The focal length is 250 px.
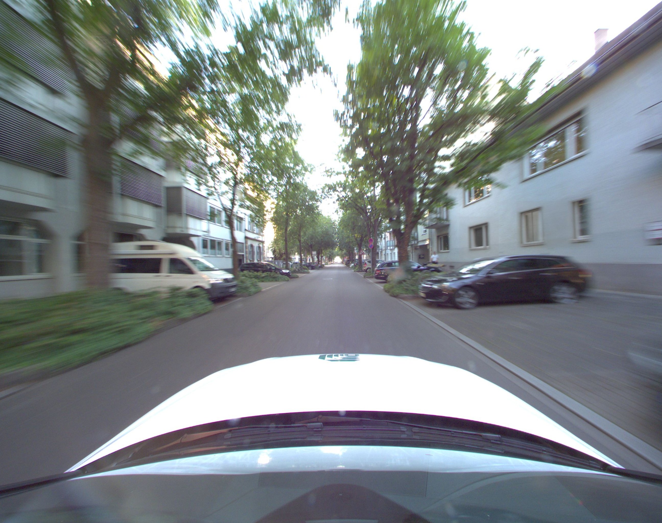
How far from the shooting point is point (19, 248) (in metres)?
9.76

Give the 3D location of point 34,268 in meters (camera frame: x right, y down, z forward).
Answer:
(-11.11, 0.30, 9.14)

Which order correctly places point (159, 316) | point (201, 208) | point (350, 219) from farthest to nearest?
point (350, 219) → point (201, 208) → point (159, 316)

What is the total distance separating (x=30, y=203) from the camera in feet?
25.8

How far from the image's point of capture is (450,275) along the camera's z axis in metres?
7.60

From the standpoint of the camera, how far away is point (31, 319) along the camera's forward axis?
177 inches

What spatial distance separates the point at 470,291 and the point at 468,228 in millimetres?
11736

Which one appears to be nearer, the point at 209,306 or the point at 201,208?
the point at 209,306

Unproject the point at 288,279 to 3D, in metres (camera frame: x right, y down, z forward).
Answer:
(-3.95, 1.64, 20.80)

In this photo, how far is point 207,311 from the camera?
7944 mm

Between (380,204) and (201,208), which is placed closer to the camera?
(380,204)

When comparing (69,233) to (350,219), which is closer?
(69,233)

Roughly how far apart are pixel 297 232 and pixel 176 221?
16356 millimetres

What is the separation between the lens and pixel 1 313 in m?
4.45

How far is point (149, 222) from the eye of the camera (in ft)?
42.1

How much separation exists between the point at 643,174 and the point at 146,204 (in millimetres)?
19537

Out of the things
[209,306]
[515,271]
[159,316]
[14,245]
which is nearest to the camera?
[159,316]

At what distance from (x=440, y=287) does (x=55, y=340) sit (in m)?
8.04

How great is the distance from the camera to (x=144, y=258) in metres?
9.40

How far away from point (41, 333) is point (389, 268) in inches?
581

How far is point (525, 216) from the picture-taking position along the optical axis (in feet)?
39.1

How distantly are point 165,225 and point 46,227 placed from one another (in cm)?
632

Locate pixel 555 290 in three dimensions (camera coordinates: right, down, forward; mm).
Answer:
(6251, 854, 7040)
